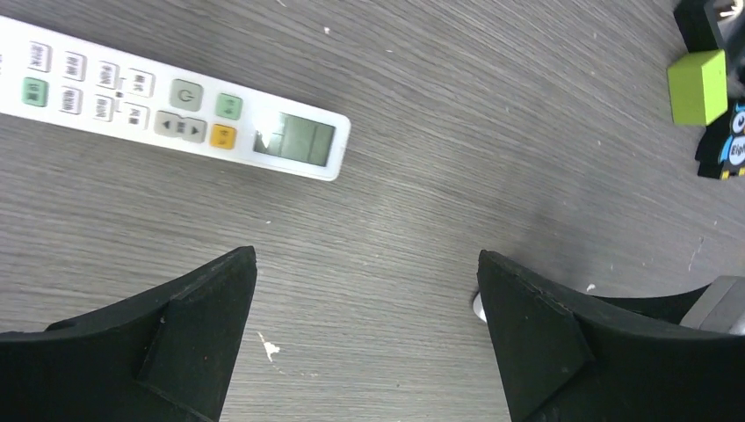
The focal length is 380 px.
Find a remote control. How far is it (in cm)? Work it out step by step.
Location: (175, 111)
Opposite edges: (155, 145), (177, 67)
Size in the image = √((177 - 155)² + (145 - 67)²) = 81 px
Actual size ≈ 3.5 cm
Distance = focal length × actual size / size in the image = 380 × 3.5 / 81 = 16.4 cm
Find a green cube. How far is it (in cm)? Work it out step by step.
Location: (698, 86)
Opposite edges: (694, 52), (700, 125)
Size in the image = √((700 - 694)² + (125 - 52)²) = 73 px
Actual size ≈ 5.7 cm
Distance = focal length × actual size / size in the image = 380 × 5.7 / 73 = 29.7 cm
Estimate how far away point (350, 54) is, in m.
0.205
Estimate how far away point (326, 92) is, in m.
0.205
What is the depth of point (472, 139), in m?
0.249
